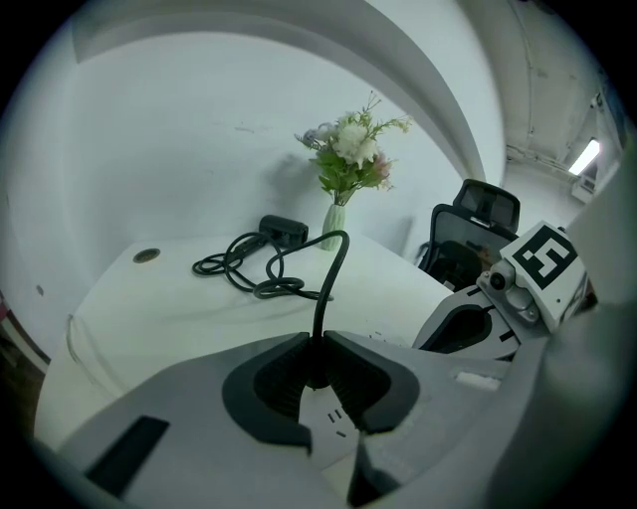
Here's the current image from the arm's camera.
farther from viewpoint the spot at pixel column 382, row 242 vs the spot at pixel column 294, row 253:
spot at pixel column 382, row 242
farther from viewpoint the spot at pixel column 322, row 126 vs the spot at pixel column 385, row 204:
spot at pixel column 385, row 204
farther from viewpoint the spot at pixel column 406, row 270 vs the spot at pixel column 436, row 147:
spot at pixel column 436, row 147
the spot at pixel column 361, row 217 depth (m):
0.605
